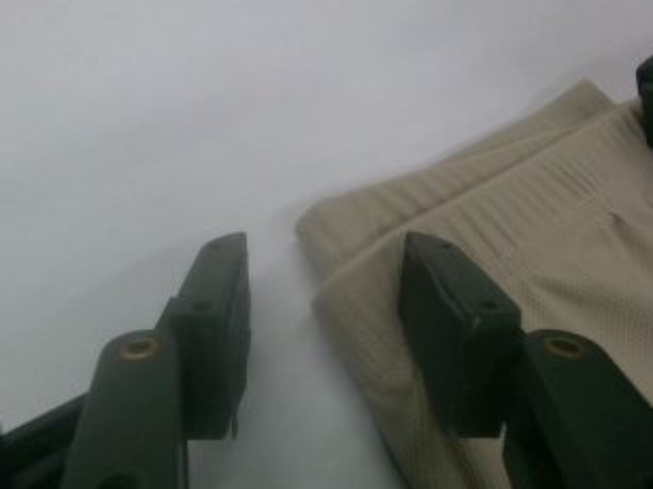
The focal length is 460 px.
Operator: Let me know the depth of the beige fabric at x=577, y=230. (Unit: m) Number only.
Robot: 0.132
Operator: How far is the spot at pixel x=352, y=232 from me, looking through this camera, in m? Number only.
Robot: 0.108
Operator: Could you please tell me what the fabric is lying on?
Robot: A plain white surface
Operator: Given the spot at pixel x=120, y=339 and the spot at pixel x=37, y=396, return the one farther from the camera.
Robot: spot at pixel x=37, y=396
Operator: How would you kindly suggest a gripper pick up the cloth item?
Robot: Pinch an edge gently, then lift slowly
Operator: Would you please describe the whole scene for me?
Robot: A piece of beige fabric with a gathered edge lies on a plain white surface. Two dark gripper fingers reach in from the bottom of the view, one over the white surface and the other over the fabric. A small part of something black is also visible at the right edge.
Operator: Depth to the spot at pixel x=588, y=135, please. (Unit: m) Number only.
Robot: 0.150
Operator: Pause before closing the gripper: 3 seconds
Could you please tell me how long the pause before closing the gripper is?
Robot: The pause is 3 seconds.
